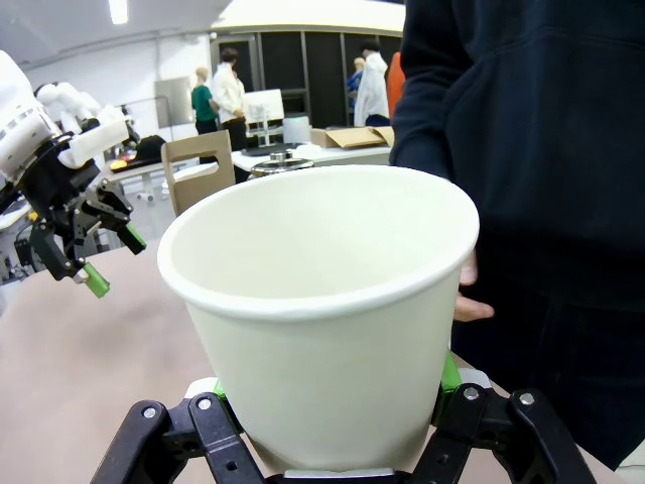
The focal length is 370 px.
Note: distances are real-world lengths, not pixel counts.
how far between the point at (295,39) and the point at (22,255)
601 cm
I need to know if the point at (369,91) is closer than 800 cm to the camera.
yes
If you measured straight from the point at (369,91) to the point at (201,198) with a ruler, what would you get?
326 cm
